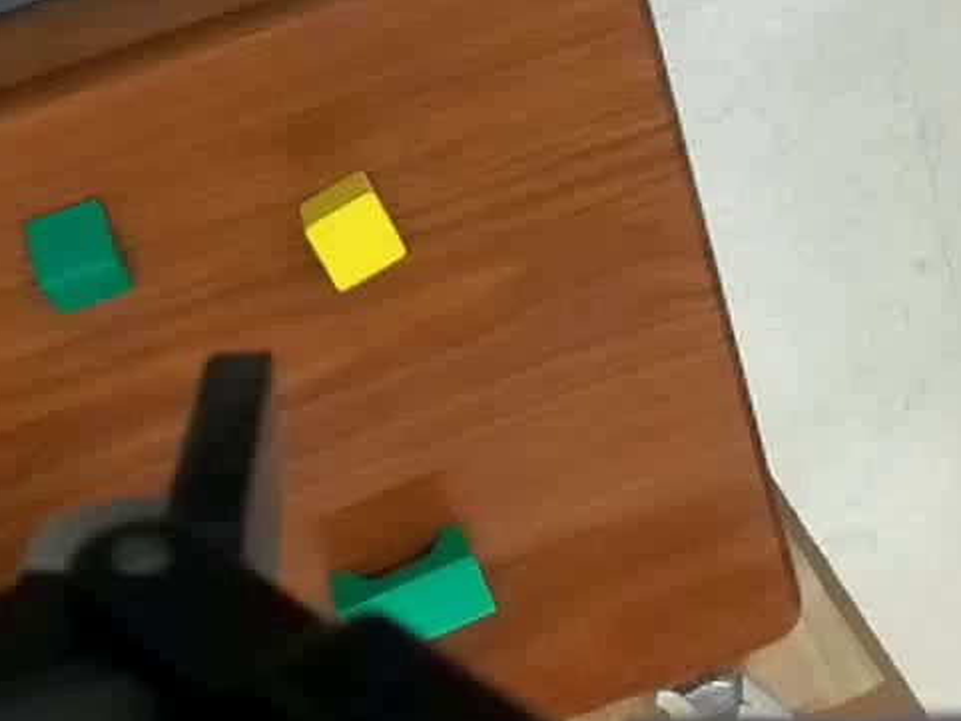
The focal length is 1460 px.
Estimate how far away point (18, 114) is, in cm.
53.2
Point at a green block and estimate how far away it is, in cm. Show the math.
Location: (80, 271)
Endpoints: (57, 211), (92, 303)
Size in the image = sqrt((92 - 57)^2 + (303 - 211)^2) = 98 px
True size ≈ 3.6 cm
Distance = focal length * true size / size in the image = 1460 * 3.6 / 98 = 53.6 cm
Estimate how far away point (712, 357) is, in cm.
61.7
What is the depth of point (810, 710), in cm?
66.2
